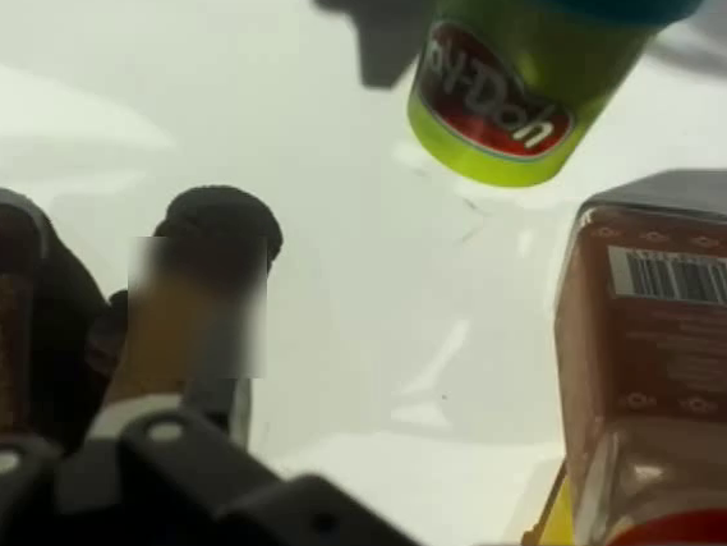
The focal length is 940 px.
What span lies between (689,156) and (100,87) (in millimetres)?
148

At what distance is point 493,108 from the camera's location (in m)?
0.176

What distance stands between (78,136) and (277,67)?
6.0cm

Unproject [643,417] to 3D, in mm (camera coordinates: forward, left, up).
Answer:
(188, -55, -28)

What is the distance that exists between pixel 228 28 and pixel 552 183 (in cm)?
9.0

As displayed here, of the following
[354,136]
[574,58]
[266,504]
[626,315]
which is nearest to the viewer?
[266,504]

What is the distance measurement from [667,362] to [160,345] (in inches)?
4.75

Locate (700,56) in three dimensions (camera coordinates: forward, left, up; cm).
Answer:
(21.4, -7.7, 4.9)

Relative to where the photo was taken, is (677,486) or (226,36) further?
(226,36)

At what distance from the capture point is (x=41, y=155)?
25.2cm

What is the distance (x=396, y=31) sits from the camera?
218 millimetres

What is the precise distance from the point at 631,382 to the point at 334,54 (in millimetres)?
101

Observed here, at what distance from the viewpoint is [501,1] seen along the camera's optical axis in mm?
161

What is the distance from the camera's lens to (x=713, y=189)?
9.35 inches

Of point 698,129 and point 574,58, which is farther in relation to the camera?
point 698,129

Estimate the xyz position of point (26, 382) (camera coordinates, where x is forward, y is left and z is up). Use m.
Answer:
(0.254, 0.092, -0.030)

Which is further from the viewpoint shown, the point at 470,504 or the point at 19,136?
the point at 470,504

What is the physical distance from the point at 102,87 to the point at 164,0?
0.031m

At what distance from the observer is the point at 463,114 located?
0.180 m

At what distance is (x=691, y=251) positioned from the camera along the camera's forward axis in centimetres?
22.9

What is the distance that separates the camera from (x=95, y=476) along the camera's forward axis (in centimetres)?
11.5

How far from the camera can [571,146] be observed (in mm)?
188

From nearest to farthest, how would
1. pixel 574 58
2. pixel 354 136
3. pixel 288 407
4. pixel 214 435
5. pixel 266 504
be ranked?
pixel 266 504 → pixel 214 435 → pixel 574 58 → pixel 354 136 → pixel 288 407
